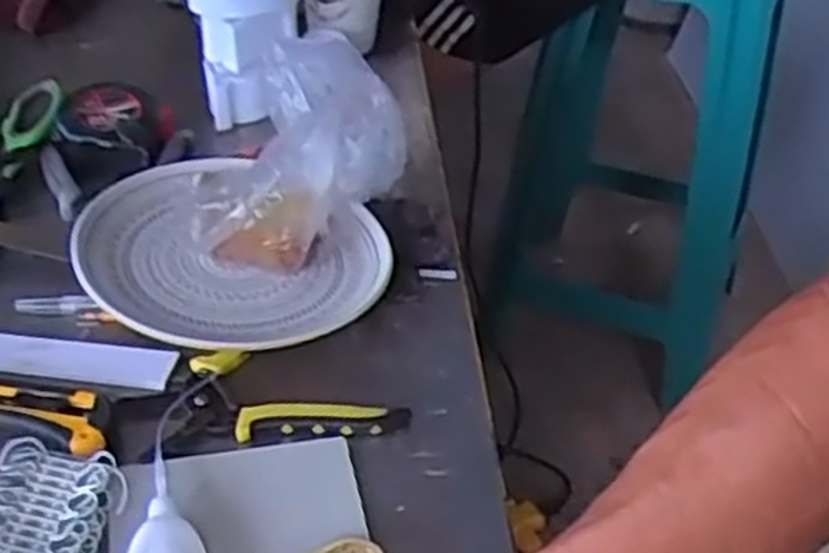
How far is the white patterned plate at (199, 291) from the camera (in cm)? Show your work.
Edges: (68, 246), (393, 260)
Physical span parallel to the image plane ≈ 22.1 cm
Span in pixels = √((393 - 68)² + (260 - 246)²) = 325 px
Focal length ≈ 1040 px
Depth = focal length × physical span / span in pixels = 1040 × 22.1 / 325 = 70.7 cm
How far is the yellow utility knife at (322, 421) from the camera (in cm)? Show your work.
Edges: (234, 425), (410, 412)
Physical span parallel to the image plane ≈ 10.5 cm
Span in pixels = √((410 - 234)² + (425 - 412)²) = 176 px
Depth = focal length × physical span / span in pixels = 1040 × 10.5 / 176 = 62.0 cm
